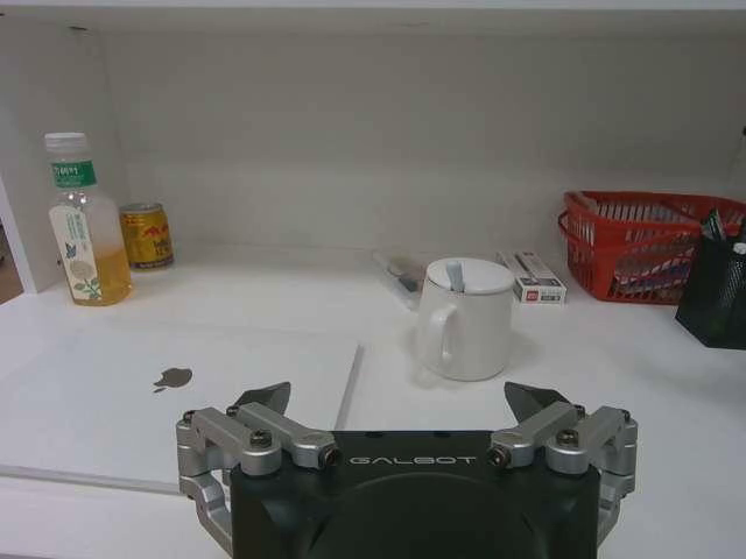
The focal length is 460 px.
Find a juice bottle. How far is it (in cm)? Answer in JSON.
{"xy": [81, 220], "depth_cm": 52.3}
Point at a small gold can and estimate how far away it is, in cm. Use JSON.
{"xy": [147, 236], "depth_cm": 65.4}
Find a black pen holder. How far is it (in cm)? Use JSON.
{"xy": [717, 292], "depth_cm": 49.9}
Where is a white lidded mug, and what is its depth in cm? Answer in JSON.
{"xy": [465, 318], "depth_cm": 41.4}
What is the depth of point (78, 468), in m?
0.320
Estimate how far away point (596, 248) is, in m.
0.584
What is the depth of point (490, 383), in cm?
43.8
